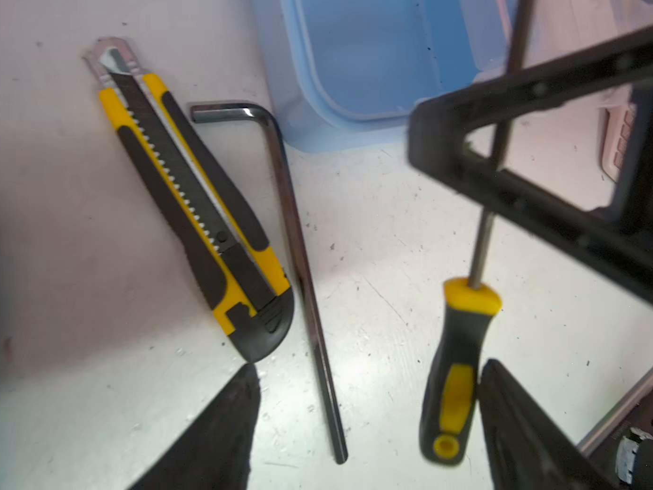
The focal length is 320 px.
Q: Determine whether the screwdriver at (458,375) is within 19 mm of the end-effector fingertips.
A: No
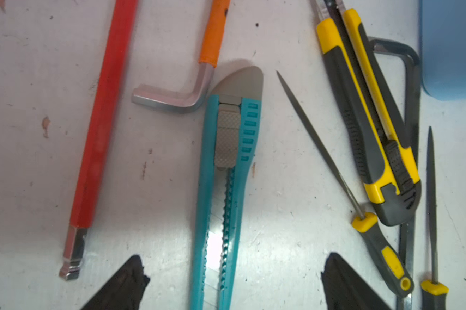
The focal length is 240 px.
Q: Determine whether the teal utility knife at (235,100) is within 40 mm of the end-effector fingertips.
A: No
